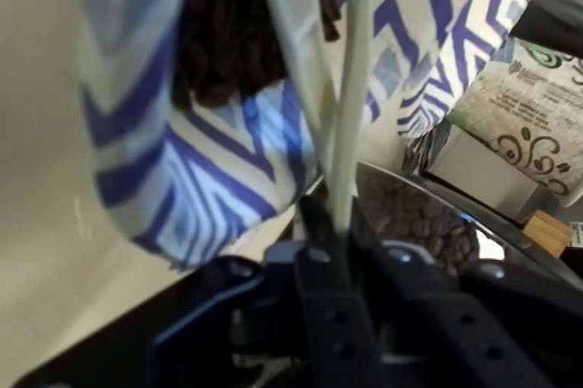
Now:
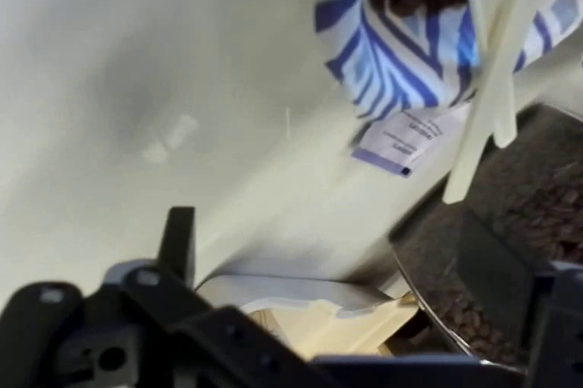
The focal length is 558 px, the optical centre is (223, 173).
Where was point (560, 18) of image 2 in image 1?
[384, 83]
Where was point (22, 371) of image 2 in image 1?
on the gripper
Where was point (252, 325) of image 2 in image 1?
on the gripper
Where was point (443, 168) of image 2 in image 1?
hidden
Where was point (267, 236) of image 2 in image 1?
out of view
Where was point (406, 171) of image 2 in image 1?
hidden
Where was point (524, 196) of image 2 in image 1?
hidden
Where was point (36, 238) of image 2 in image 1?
out of view
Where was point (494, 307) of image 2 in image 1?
on the gripper
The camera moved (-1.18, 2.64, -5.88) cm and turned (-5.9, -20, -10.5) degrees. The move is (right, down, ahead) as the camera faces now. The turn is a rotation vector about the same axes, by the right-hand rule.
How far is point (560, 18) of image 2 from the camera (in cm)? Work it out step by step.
Match in image 1: (384, 83)
Lens distortion: small
Without the rotation = (384, 83) rotated by (5.9, 20, 10.5) degrees = (660, 57)
Disparity in x = 660 - 560 = 100 px
Pixels from centre = 660 - 223 = 437 px
Depth = (focal length * move right - pixels from centre * move ahead) / disparity = (558 * (-1.18) - 437 * (-5.88)) / 100 = (-658.44 - (-2569.56)) / 100 = 1911.12 / 100 = 19.1 cm
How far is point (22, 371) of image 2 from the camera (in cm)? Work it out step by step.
Match in image 1: it moves with the camera, so can't triangulate
Estimated depth ~ 8.9 cm
